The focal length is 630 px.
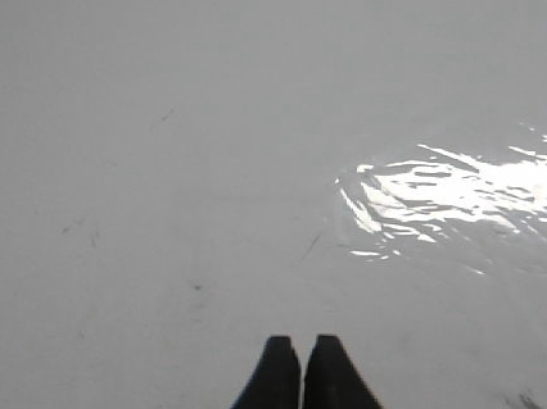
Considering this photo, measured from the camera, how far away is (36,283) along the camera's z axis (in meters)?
0.29

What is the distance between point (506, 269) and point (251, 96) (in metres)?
0.15

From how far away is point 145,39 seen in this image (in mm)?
345

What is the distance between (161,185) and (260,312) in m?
0.08

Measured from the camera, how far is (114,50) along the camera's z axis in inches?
13.52

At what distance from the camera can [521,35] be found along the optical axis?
1.067 feet

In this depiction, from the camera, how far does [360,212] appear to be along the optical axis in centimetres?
29.0

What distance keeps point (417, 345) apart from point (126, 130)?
174 mm

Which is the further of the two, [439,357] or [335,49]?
[335,49]

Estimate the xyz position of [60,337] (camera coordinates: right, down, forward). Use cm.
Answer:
(-9.0, 5.7, 27.6)

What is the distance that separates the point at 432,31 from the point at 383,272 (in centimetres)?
13.8

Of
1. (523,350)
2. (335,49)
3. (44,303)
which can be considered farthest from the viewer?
(335,49)

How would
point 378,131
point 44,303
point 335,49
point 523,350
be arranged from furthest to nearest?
point 335,49 > point 378,131 > point 44,303 > point 523,350

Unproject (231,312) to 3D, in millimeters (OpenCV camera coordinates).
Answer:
(-18, 47, 274)

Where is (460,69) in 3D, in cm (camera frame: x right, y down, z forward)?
(9.5, -6.9, 32.0)

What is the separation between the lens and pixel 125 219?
29.8 cm

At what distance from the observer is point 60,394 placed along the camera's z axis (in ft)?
0.87

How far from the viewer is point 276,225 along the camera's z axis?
291 mm

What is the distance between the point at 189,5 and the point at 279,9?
50 mm

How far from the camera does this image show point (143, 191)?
0.30 meters

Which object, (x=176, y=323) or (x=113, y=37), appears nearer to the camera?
(x=176, y=323)

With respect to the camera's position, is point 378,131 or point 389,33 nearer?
point 378,131

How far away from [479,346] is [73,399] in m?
0.17
